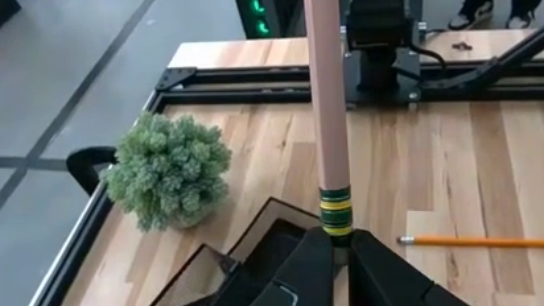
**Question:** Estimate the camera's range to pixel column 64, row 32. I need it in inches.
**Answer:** 123.5 in

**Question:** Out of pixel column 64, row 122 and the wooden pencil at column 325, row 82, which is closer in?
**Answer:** the wooden pencil at column 325, row 82

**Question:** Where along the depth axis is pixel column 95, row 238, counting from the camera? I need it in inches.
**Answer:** 23.3 in

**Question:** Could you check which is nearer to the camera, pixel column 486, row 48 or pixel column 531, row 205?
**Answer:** pixel column 531, row 205

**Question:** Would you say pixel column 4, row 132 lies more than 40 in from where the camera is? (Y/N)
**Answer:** Y

